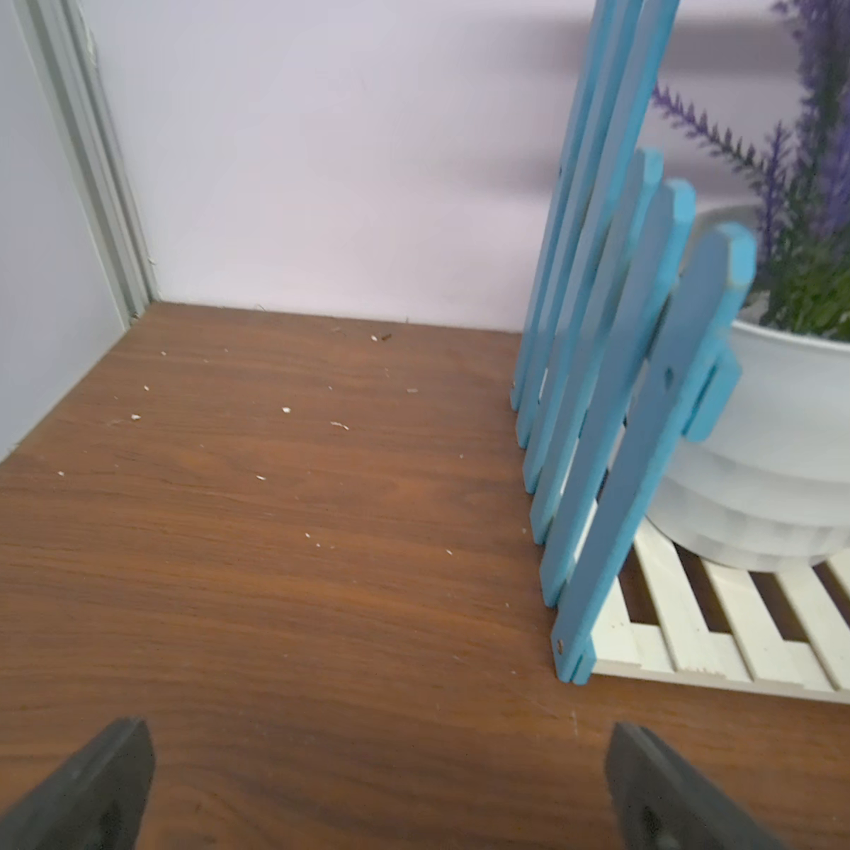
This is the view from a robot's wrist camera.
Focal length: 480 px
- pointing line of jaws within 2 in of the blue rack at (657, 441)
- no
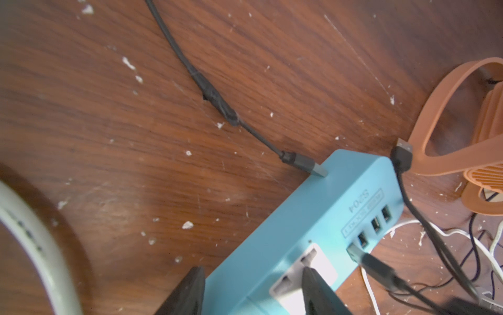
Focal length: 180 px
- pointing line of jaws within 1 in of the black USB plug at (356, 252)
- no
